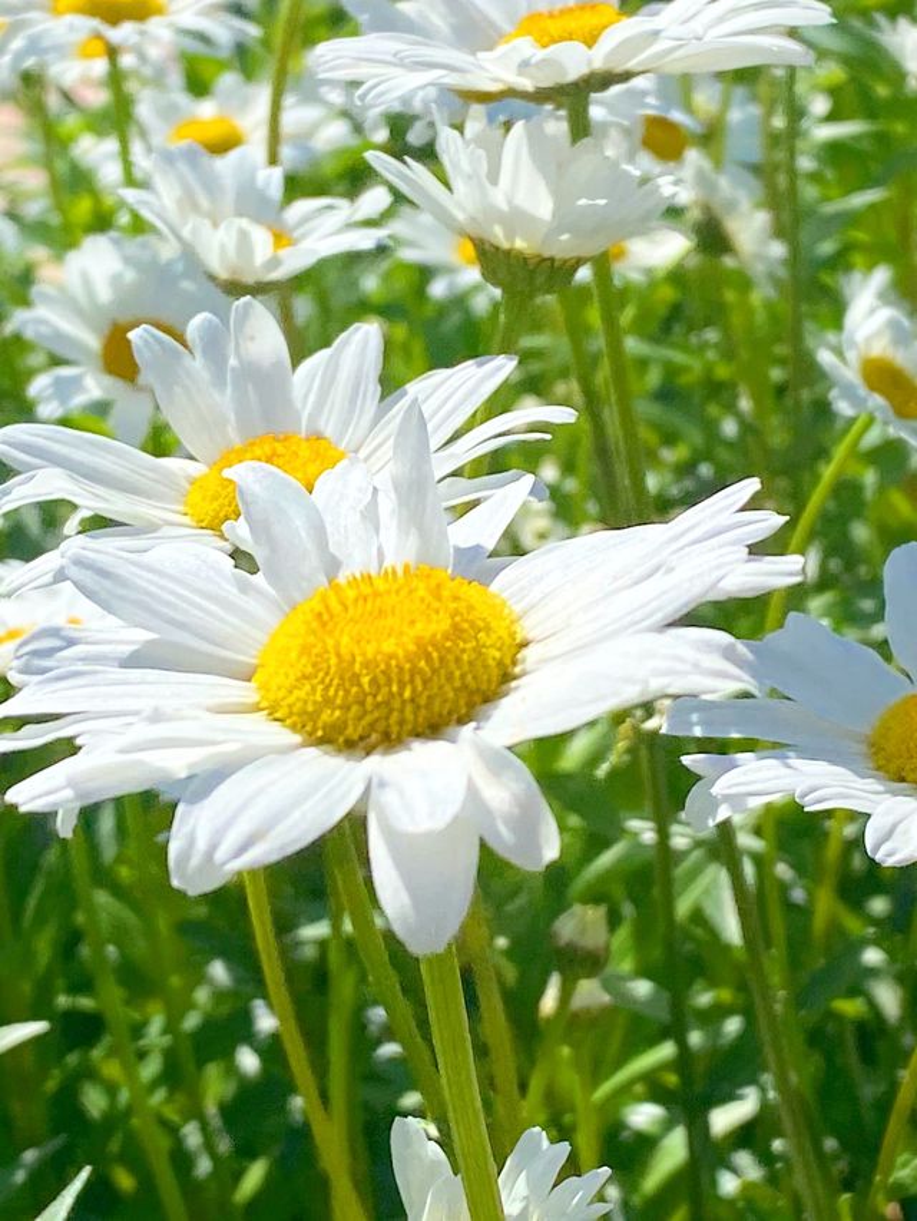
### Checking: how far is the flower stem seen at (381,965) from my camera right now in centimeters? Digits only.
28.8

